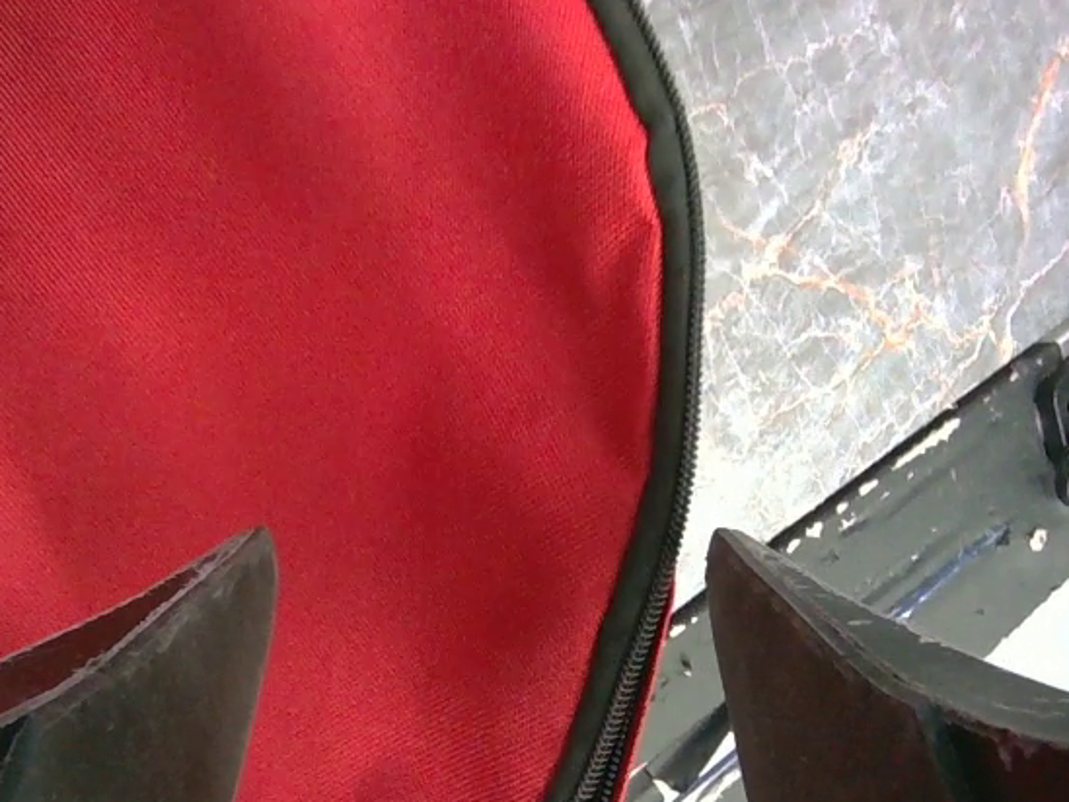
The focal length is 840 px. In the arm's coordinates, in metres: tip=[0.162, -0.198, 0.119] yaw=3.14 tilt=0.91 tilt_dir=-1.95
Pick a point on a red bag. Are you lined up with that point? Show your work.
Red bag: at (170, 261)
Where the gripper would land, going straight down: (365, 501)
Gap right in the image ≈ -0.045 m
Gap up in the image ≈ 0.061 m
Image right, in the arm's axes = (cos(yaw), sin(yaw)) = (cos(3.14), sin(3.14)) = (-1.000, 0.002)
Image up, in the arm's axes = (-sin(yaw), cos(yaw)) = (-0.002, -1.000)
Move = gap right × image right + gap up × image up = -0.045 × (-1.000, 0.002) + 0.061 × (-0.002, -1.000) = (0.045, -0.061) m
Target = tip + move = (0.162, -0.198) + (0.045, -0.061) = (0.207, -0.259) m
Length of the move = √(0.045² + (-0.061)²) = 0.076 m
Lined up (within 0.02 m)? 0.076 ≥ 0.02, so no
